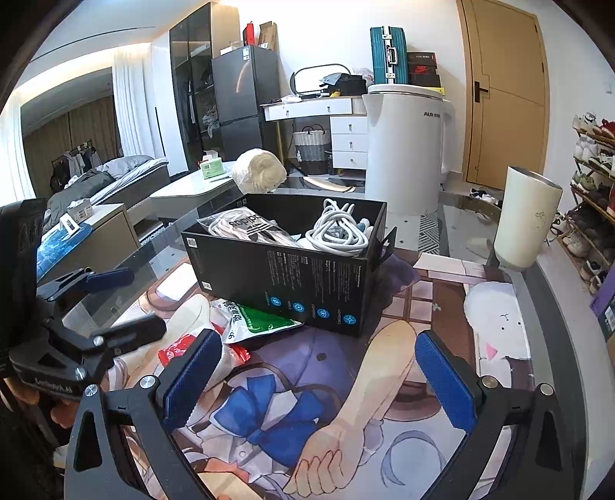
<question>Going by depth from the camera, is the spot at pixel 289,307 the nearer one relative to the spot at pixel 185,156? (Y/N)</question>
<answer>Y</answer>
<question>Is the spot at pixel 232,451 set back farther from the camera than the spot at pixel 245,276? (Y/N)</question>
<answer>N</answer>
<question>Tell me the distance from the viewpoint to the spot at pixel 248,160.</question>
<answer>Looks like 46.5 cm.</answer>
